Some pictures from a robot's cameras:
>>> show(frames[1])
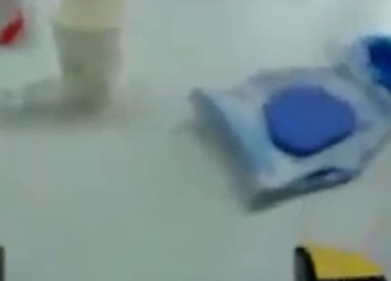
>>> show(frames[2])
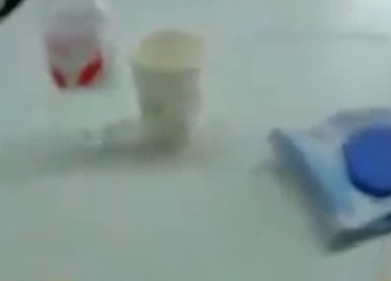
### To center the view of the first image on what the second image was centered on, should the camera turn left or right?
left

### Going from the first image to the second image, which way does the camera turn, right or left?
left

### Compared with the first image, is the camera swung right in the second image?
no

